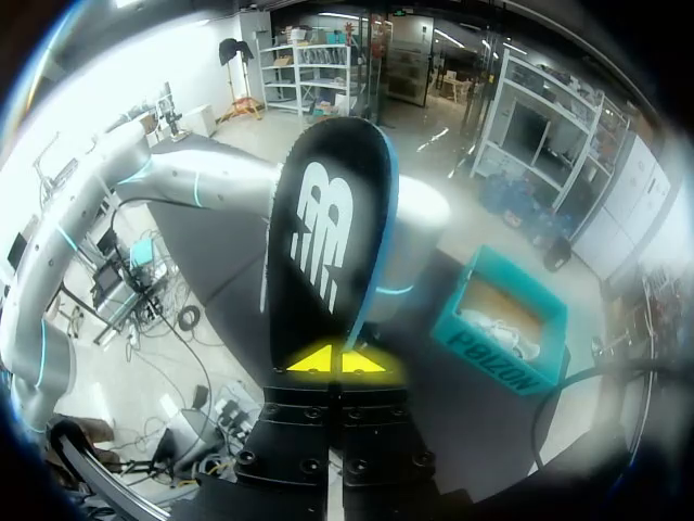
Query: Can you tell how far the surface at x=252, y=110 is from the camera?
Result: 3.98 m
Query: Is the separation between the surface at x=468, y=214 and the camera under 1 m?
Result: no
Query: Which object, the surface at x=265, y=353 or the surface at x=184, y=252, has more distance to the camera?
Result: the surface at x=184, y=252
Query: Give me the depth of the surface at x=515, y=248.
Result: 1.79 m
